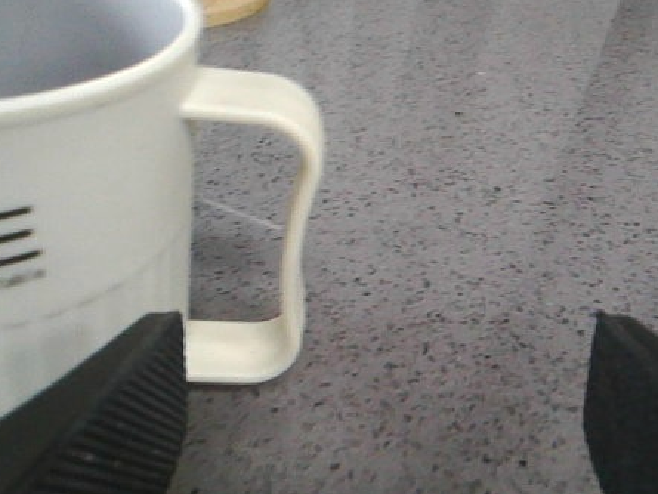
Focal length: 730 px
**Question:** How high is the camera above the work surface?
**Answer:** 6.0 inches

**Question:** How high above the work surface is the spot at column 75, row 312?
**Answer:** 2.1 inches

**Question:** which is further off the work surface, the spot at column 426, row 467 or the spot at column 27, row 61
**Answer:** The spot at column 27, row 61

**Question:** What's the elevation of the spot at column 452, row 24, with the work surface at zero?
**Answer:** 0.0 inches

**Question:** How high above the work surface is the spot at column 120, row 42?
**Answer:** 3.1 inches

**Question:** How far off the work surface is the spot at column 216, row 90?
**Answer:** 3.4 inches

